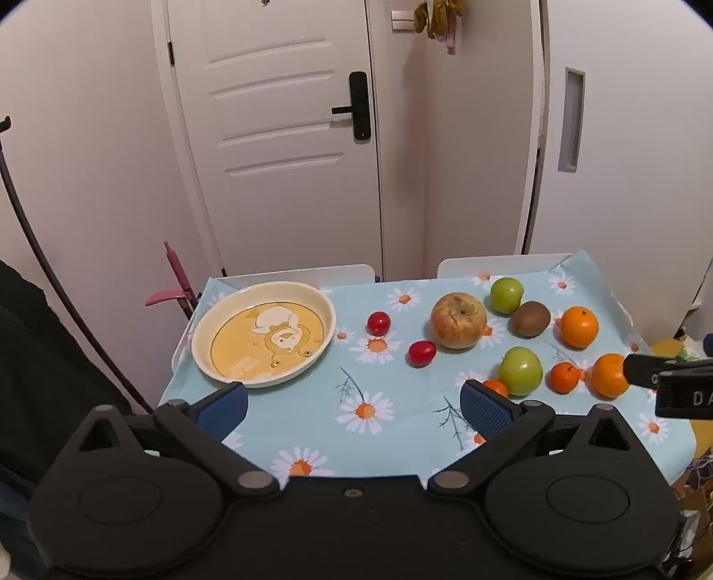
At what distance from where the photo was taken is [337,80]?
1.038 meters

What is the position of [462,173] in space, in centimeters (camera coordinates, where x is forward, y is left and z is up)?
(84.0, -30.5, 37.7)

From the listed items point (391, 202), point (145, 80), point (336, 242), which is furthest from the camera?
point (336, 242)

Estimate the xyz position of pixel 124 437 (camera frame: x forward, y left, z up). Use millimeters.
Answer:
(67, 60, -34)

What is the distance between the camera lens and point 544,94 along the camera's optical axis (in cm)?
41.2

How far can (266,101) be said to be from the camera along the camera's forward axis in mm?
1073

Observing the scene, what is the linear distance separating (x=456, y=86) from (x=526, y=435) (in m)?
0.941

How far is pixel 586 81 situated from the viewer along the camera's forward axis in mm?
376

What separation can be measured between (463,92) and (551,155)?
0.365m

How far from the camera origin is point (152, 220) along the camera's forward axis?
40.28 inches

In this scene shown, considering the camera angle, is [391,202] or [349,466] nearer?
[349,466]

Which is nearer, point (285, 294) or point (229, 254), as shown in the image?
point (285, 294)

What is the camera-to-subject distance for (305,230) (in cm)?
143.6

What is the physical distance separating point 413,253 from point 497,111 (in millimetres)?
993

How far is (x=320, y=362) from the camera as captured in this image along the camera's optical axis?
0.428 metres

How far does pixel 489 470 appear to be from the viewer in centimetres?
6.2

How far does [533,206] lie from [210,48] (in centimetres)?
126.0

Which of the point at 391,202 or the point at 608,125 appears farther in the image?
the point at 391,202

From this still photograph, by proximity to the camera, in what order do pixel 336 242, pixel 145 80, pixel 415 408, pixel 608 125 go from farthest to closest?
pixel 336 242, pixel 145 80, pixel 608 125, pixel 415 408

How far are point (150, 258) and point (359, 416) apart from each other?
3.365 ft

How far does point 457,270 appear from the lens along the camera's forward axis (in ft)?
1.766

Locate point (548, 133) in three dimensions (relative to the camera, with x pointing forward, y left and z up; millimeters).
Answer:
(452, -343, 307)

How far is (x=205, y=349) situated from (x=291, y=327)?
129mm
